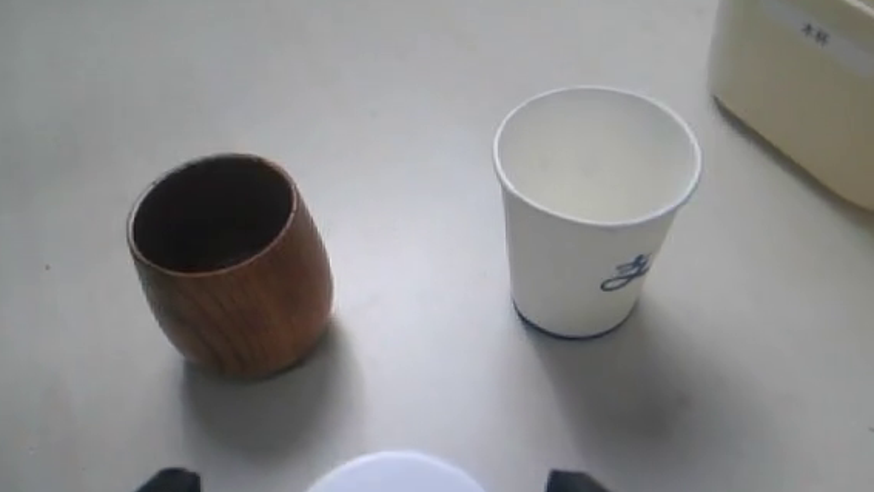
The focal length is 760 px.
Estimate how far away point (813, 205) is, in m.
0.36
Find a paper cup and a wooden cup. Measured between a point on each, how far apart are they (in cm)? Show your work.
Paper cup: at (598, 167), depth ≈ 32.1 cm
Wooden cup: at (228, 252), depth ≈ 34.3 cm
Gap in the image plane ≈ 16.4 cm
Depth gap = 34.3 - 32.1 = 2.2 cm
Distance = √(gap in the image plane² + depth gap²) = √(16.4² + 2.2²) = 16.5 cm
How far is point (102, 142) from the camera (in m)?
0.45
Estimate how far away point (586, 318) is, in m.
0.31
